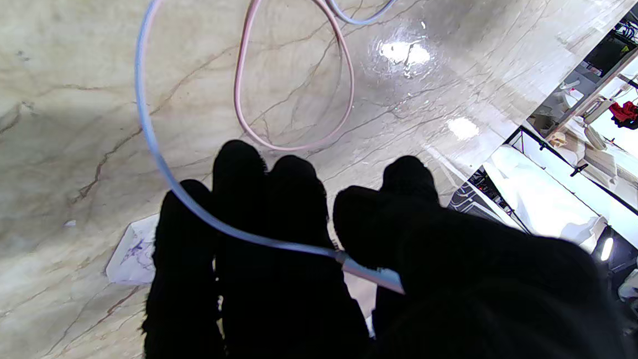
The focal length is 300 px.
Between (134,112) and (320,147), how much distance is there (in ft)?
0.519

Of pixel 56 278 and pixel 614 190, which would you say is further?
pixel 614 190

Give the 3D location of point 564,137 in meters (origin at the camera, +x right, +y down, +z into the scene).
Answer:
(1.465, -0.251, 1.766)

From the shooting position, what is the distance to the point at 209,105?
0.557 ft

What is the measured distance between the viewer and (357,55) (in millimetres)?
213

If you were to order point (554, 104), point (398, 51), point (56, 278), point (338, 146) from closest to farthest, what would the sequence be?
point (56, 278) < point (398, 51) < point (338, 146) < point (554, 104)

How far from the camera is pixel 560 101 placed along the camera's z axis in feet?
6.783

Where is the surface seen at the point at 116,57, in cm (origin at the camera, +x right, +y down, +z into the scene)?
(-8.3, -5.0, 12.5)

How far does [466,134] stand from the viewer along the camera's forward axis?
551 mm

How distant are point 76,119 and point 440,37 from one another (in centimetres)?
26.6

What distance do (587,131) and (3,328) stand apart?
2.534m

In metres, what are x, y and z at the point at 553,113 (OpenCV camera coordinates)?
(1.598, -0.449, 2.021)

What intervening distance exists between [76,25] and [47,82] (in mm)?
26

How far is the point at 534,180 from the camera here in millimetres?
3926

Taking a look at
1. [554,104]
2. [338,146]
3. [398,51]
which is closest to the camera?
[398,51]

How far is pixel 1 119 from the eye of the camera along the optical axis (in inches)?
4.57

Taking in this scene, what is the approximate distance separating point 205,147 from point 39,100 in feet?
0.271

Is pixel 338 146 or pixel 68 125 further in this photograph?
pixel 338 146

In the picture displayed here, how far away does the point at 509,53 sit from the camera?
0.385 m

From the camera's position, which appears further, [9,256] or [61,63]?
[9,256]

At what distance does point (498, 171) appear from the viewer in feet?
13.233

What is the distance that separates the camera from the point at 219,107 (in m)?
0.175

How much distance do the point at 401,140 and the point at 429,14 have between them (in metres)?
0.171
